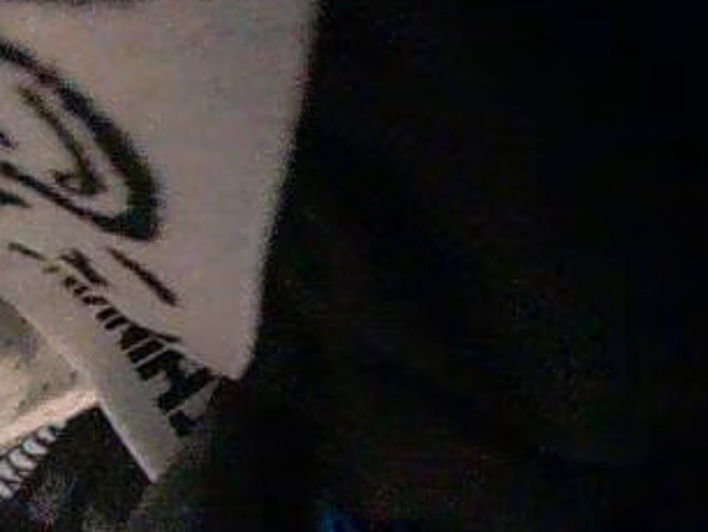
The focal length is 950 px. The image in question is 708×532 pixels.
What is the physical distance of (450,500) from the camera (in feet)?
0.251

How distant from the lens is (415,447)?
0.246 ft

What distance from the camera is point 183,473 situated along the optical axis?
2.86 inches

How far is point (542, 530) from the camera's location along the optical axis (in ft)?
0.248

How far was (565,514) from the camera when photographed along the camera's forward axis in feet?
0.247

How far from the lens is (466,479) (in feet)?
0.246
